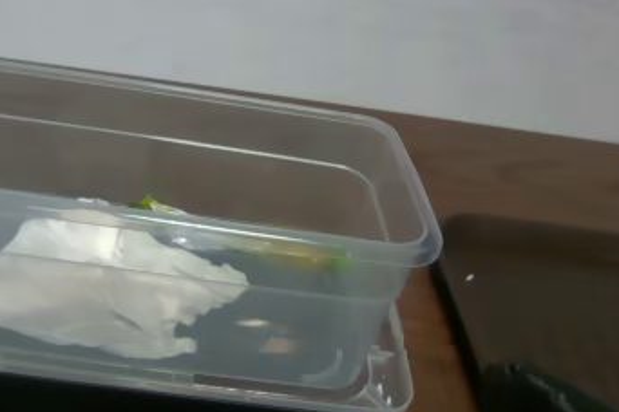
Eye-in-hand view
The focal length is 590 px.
**Question:** Which way is the white tissue @ <87, 286>, left or right of the gripper jaws?
**Answer:** Left

**Question:** if the hand moves 13 inches straight ahead, does it still fall short of the white tissue @ <87, 286>
Answer yes or no.
**Answer:** No

